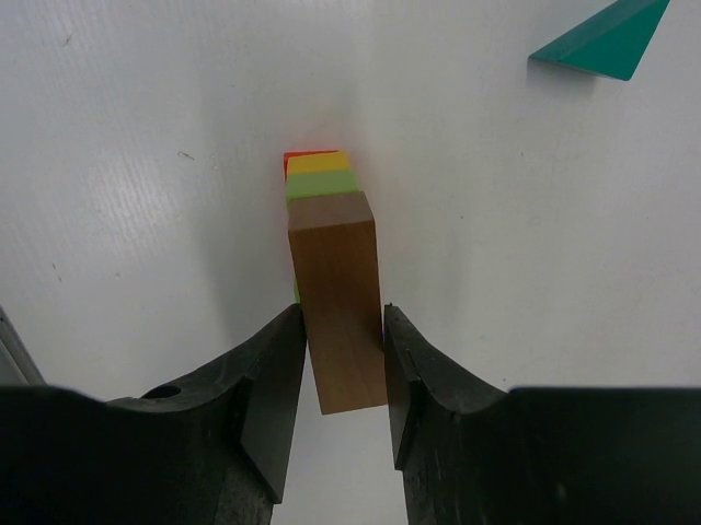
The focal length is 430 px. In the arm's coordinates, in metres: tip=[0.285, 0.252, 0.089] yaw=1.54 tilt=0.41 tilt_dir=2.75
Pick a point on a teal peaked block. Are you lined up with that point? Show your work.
Teal peaked block: pixel (607, 44)
Where the gripper would land: (343, 314)
Error right in the picture: about 0.111 m
Error up in the picture: about 0.082 m
Picture right, in the arm's axes = (cos(yaw), sin(yaw)) = (cos(1.54), sin(1.54)) = (0.031, 1.000)
Picture up, in the arm's axes = (-sin(yaw), cos(yaw)) = (-1.000, 0.031)
Move = error right * picture right + error up * picture up = 0.111 * (0.031, 1.000) + 0.082 * (-1.000, 0.031) = (-0.079, 0.114) m
Target = tip + move = (0.285, 0.252) + (-0.079, 0.114) = (0.206, 0.366) m
Length of the move = sqrt((-0.079)^2 + 0.114^2) = 0.139 m
Lined up (within 0.02 m)? 0.139 >= 0.02, so no
